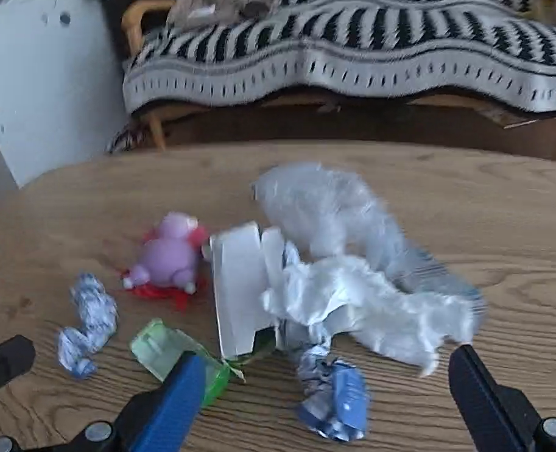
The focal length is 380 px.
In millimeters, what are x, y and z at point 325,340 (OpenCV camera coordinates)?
(26, 65, 204)

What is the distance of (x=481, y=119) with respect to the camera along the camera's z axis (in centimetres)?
133.4

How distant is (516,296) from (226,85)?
94.8 cm

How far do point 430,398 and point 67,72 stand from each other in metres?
1.651

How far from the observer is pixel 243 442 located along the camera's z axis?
192 mm

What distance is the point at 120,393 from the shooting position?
231 millimetres

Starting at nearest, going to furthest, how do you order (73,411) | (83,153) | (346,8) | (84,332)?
(73,411) < (84,332) < (346,8) < (83,153)

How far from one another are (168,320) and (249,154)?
9.40 inches

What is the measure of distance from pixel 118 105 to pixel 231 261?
1667 mm

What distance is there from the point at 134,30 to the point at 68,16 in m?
0.514

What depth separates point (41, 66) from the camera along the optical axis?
1150mm

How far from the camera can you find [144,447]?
0.226 ft

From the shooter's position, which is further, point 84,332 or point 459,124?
point 459,124

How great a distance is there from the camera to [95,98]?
1475 millimetres

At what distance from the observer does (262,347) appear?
22.8 cm

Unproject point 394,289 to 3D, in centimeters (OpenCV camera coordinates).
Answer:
(6.9, 3.8, 21.4)

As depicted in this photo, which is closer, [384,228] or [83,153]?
[384,228]

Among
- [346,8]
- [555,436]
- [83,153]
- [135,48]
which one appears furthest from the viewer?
[83,153]

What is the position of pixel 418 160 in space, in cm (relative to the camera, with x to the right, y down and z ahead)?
(14.9, -7.2, 37.7)

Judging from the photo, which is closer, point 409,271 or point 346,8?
point 409,271

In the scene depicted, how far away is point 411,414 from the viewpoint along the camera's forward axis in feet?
0.607

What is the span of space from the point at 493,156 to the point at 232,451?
0.384 m

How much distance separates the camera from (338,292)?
0.703ft
